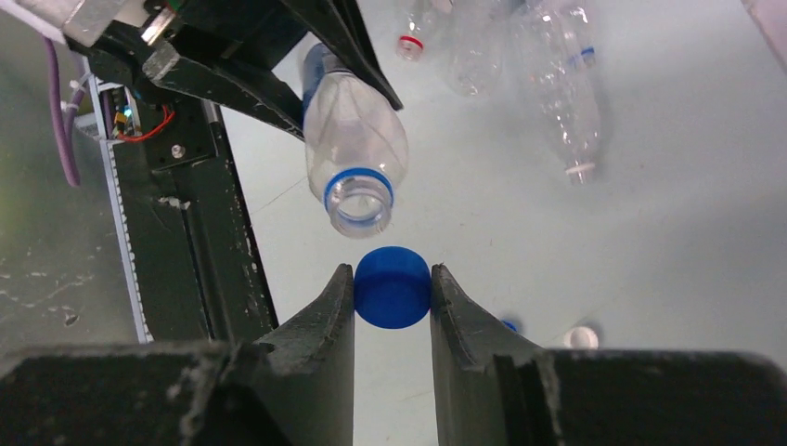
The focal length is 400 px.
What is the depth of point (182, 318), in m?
0.403
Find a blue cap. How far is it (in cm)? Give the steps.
Position in the image: (392, 271)
Endpoints: (392, 246), (392, 328)
Apparent span = 328 − 246 = 82 px
Physical span ≈ 2.8 cm
Depth = focal length × physical span ÷ apparent span = 400 × 2.8 ÷ 82 = 13.7 cm
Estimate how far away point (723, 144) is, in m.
0.492
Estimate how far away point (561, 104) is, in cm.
45.0
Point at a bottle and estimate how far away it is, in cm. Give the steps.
Position in the image: (354, 130)
Endpoints: (305, 137), (404, 132)
Apparent span = √((404 − 305)² + (137 − 132)²) = 99 px
Physical span ≈ 5.2 cm
Depth = focal length × physical span ÷ apparent span = 400 × 5.2 ÷ 99 = 21.0 cm
